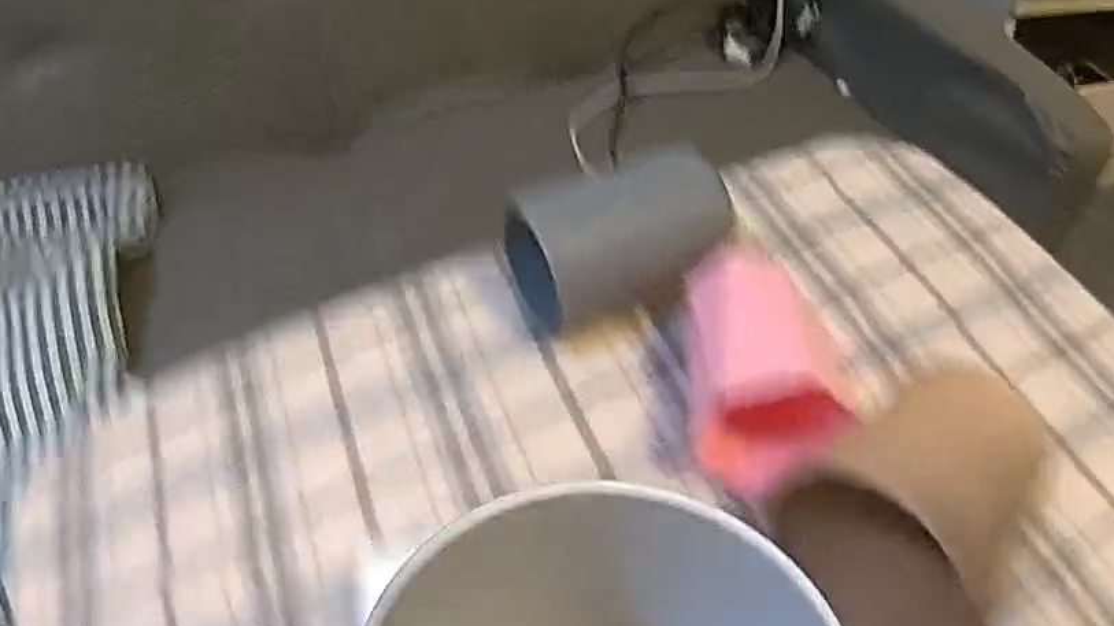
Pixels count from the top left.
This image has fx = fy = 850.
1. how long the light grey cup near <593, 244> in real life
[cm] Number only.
11
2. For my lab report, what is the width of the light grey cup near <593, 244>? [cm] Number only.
6
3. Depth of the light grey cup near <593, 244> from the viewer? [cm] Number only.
37
